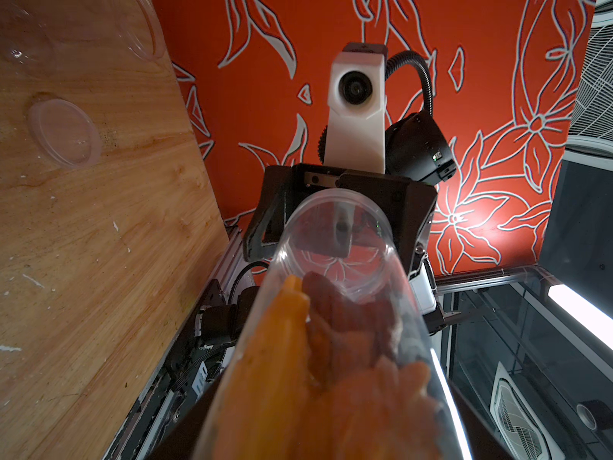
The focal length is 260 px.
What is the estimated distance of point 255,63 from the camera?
0.596 metres

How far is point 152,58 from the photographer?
1.514ft

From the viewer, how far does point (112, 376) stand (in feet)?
1.016

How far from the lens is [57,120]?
28.5 centimetres

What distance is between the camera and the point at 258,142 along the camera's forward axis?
671 millimetres

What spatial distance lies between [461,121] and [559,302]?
529 mm

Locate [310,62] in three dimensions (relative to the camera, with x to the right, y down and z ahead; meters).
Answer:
(0.012, -0.365, 0.587)

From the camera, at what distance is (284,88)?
614mm

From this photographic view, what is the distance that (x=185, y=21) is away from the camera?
1.863 feet

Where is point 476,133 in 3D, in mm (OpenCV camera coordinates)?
(446, -236, 632)

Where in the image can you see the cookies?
(312, 358)

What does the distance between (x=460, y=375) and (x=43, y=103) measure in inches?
15.61

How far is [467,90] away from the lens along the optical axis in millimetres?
591

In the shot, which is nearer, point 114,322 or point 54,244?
point 54,244

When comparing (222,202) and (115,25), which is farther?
(222,202)

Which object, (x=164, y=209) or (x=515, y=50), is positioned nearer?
(x=164, y=209)

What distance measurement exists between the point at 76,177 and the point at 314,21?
1.733ft

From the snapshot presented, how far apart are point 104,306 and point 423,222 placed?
34.9 centimetres
